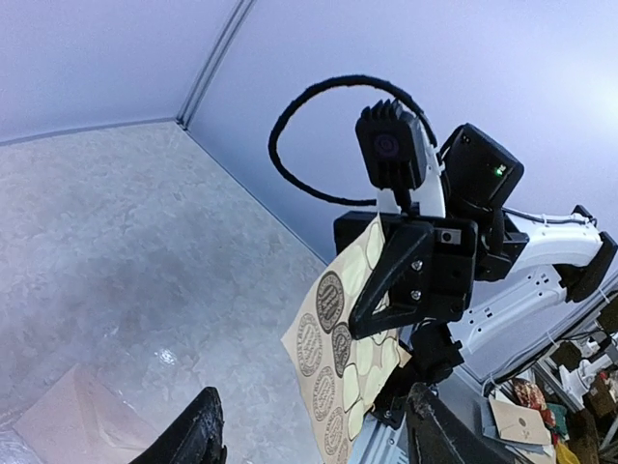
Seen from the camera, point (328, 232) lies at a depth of 0.762 m.
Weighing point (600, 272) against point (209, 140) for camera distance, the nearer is point (600, 272).
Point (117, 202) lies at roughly 0.498 m from the camera.
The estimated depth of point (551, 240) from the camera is 0.325 m.
